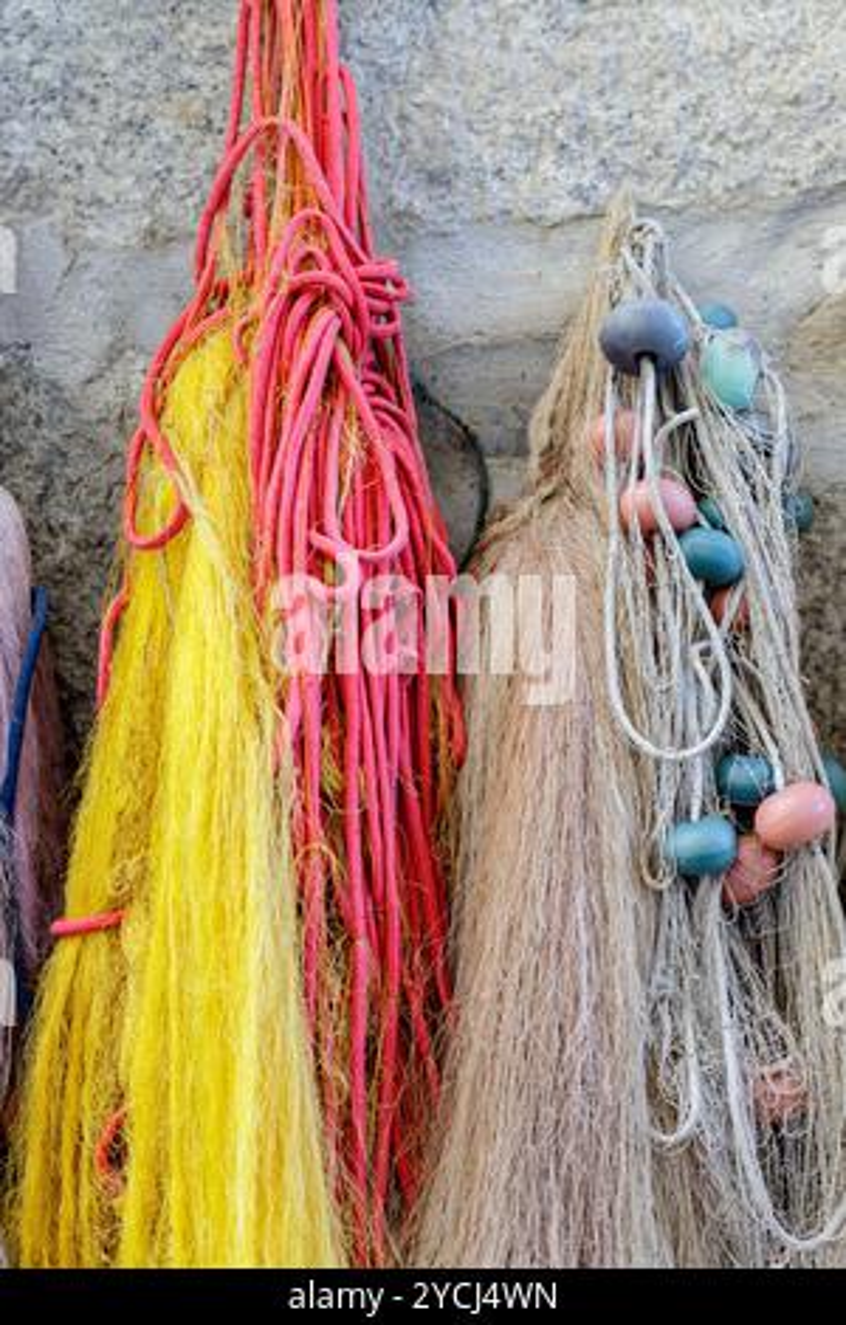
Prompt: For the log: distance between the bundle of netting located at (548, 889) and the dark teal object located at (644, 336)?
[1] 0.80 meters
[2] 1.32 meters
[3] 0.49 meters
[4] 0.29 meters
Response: 3

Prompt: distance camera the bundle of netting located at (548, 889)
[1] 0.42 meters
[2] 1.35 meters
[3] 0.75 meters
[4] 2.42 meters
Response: 4

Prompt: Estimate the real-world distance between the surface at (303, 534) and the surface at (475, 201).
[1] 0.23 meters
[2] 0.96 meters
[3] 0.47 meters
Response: 3

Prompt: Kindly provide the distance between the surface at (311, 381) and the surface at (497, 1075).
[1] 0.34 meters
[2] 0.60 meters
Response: 2

